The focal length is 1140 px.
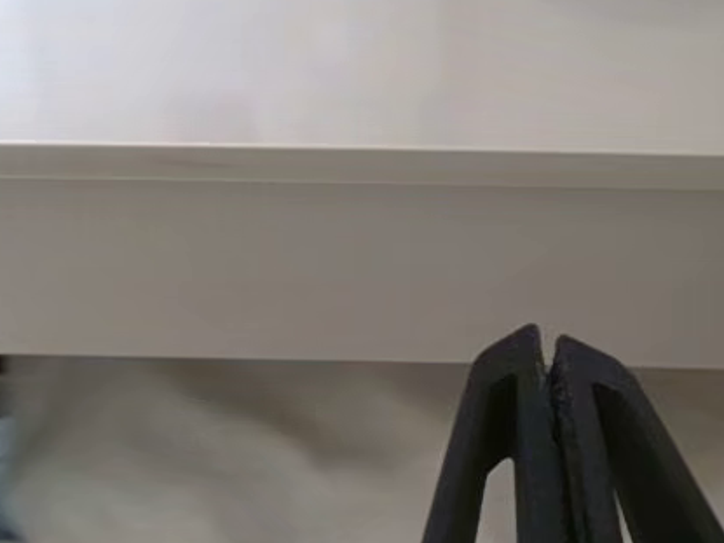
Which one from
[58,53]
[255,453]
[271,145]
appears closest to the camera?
[271,145]

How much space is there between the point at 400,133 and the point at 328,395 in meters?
0.344

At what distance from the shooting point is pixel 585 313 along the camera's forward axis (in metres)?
0.449

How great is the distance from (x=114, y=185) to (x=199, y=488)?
33.5 centimetres

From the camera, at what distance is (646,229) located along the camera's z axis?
16.50 inches

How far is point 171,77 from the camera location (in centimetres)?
46.6

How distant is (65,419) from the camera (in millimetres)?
762

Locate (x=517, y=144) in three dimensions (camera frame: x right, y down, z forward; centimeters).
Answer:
(5.5, -4.4, 41.1)

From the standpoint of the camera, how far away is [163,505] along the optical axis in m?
0.725

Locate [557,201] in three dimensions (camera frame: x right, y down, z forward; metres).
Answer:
(0.071, -0.025, 0.416)

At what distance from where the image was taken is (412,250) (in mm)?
437

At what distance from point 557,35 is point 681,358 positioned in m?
0.141

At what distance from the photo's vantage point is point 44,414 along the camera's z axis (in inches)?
30.36

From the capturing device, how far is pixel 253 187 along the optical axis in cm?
42.8

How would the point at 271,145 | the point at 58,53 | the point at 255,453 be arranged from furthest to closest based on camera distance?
the point at 255,453 > the point at 58,53 > the point at 271,145

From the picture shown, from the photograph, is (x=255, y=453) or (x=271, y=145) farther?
(x=255, y=453)

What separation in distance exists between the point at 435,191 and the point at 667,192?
0.273ft

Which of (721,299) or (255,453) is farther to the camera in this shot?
(255,453)

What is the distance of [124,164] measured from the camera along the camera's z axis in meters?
0.428

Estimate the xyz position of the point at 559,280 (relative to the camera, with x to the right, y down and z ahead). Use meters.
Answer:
(0.076, 0.004, 0.439)

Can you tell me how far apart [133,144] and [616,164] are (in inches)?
6.76

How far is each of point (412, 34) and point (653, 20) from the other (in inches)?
3.97

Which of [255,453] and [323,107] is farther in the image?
[255,453]
